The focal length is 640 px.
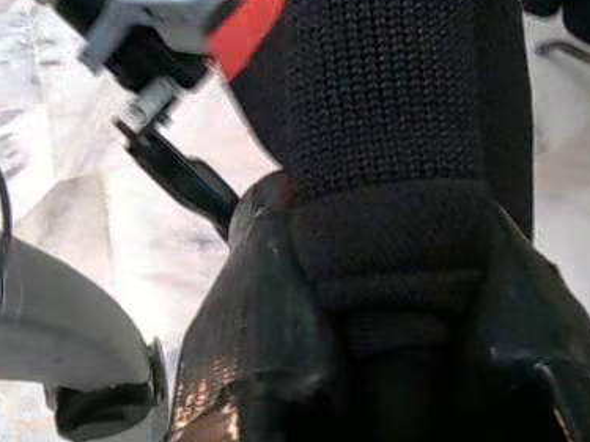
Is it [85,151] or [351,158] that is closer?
[351,158]

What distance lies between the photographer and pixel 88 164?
3.538 ft

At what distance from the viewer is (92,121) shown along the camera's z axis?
1.133 meters

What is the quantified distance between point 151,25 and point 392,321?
0.684 ft

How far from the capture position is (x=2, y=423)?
0.891 m

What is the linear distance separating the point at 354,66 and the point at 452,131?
0.012m

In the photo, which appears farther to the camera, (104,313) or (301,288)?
(104,313)

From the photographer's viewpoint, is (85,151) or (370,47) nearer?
(370,47)

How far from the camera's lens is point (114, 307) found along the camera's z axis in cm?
48.0

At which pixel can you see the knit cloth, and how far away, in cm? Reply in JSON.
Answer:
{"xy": [392, 57], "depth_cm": 6.4}

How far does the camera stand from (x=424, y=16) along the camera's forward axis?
6.5 centimetres

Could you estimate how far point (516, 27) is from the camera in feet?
0.334

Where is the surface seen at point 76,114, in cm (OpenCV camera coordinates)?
(-38.9, -19.3, 114.7)

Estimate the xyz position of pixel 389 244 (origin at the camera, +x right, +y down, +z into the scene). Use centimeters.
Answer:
(0.9, 0.2, 6.2)

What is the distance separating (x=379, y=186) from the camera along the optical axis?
63mm

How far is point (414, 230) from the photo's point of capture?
0.061 m

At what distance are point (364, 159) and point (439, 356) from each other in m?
0.021
